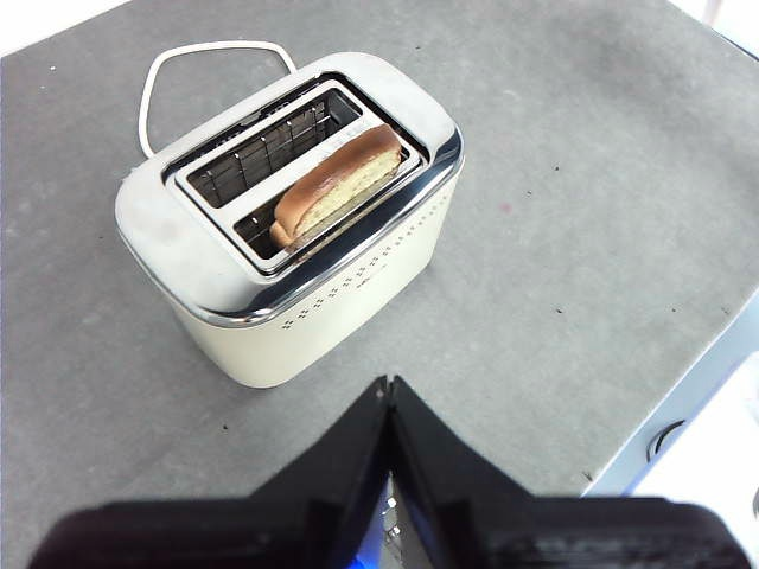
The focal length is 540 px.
Would panning the wrist camera slightly left bring the toaster nearer the image centre? Return JSON.
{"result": "yes"}

Facing the same way as the lens, would the toaster be off to your right or left? Return JSON.
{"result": "left"}

